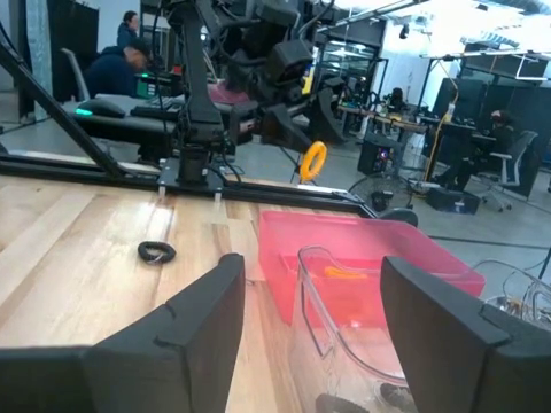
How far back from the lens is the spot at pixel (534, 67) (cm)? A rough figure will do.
The spot at pixel (534, 67) appears at a camera distance of 472 centimetres.

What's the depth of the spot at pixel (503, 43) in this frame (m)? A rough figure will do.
The distance between the lens and the spot at pixel (503, 43) is 4.77 metres.

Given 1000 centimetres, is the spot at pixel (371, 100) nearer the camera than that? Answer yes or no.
Yes

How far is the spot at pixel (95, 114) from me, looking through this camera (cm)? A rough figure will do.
The spot at pixel (95, 114) lies at roughly 102 centimetres from the camera.

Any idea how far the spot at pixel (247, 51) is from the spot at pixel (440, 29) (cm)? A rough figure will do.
The straight-line distance between the spot at pixel (247, 51) and the spot at pixel (440, 29) is 546 centimetres.

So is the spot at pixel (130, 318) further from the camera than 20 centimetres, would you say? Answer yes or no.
Yes

